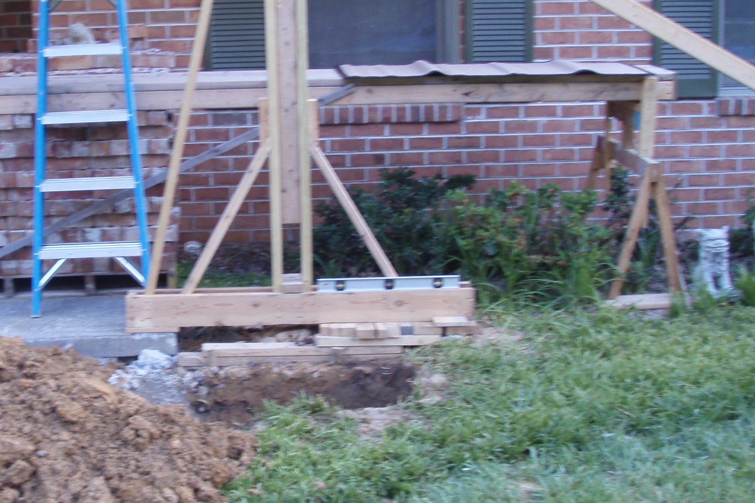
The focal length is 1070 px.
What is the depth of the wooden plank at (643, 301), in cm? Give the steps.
Edge pixels: (605, 302), (671, 301)
Real span ≈ 32.3 cm
Span in pixels = √((671 - 605)² + (302 - 301)²) = 66 px
Distance = focal length × real span / span in pixels = 1070 × 32.3 / 66 = 523.7 cm
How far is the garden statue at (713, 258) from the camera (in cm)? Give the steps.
Edge pixels: (708, 228), (714, 297)
Real span ≈ 35.6 cm
Span in pixels = √((714 - 708)² + (297 - 228)²) = 69 px
Distance = focal length × real span / span in pixels = 1070 × 35.6 / 69 = 552.1 cm
